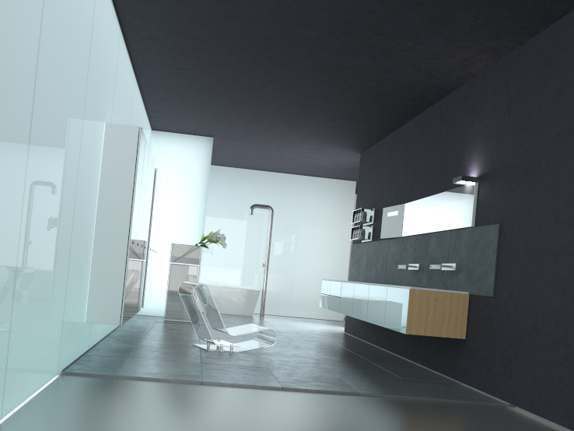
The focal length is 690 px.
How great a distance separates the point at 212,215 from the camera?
710 inches

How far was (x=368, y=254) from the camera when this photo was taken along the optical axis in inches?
514

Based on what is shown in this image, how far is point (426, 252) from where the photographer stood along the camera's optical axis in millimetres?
9787

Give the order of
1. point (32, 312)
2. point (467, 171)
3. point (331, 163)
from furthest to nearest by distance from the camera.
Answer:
1. point (331, 163)
2. point (467, 171)
3. point (32, 312)

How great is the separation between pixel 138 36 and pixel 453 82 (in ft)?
13.3

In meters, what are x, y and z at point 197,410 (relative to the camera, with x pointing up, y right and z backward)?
(-1.50, -0.69, -5.22)

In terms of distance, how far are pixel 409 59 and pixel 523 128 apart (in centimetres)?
176

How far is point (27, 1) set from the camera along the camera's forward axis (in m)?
4.15

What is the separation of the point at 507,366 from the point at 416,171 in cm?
439

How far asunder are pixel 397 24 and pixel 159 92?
4918 mm

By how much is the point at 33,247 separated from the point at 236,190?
13.4m

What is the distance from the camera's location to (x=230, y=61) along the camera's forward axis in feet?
29.9

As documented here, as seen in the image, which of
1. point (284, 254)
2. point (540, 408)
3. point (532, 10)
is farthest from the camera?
point (284, 254)

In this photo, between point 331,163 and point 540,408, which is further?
point 331,163

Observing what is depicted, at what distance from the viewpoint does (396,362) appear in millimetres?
9581

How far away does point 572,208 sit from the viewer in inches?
242

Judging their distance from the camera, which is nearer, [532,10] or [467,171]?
[532,10]

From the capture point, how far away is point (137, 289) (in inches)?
361

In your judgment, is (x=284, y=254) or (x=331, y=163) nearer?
(x=331, y=163)

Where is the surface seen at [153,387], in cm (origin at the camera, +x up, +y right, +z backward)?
(-152, -118, -600)

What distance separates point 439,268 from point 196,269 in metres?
5.91

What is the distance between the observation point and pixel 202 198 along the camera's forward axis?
14.2 meters

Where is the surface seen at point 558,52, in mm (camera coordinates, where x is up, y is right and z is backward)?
(1558, 2609, -6749)
